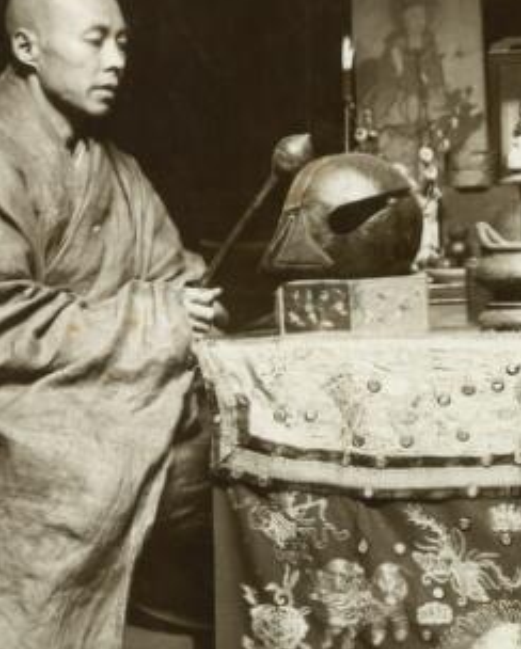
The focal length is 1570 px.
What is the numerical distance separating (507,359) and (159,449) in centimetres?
75

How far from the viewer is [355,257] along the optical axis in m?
3.16

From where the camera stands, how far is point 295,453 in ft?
9.83

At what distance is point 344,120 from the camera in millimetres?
4327

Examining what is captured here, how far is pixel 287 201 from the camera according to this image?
3265 mm

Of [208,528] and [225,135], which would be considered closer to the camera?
[208,528]

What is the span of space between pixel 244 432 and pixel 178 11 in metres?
1.91

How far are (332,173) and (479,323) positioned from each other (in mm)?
446

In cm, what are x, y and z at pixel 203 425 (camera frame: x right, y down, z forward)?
(-12, 21, 332)

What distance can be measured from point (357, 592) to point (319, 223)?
2.43 feet

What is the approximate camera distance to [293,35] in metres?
4.66

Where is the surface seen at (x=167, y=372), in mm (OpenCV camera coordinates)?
(-187, 98, 3191)

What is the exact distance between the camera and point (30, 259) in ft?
10.8

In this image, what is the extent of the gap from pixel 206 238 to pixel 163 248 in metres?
1.14

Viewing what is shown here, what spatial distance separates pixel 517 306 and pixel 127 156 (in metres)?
0.99

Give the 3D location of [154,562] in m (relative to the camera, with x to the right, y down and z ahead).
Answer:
(-0.23, 0.52, 3.40)

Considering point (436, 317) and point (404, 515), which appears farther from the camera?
point (436, 317)

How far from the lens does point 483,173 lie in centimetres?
414

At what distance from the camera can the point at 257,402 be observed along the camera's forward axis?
9.93 ft

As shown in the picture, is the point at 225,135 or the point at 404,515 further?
the point at 225,135

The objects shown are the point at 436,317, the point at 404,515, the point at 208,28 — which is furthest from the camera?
the point at 208,28

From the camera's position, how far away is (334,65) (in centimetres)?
471

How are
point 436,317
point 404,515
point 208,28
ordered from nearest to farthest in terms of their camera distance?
point 404,515
point 436,317
point 208,28
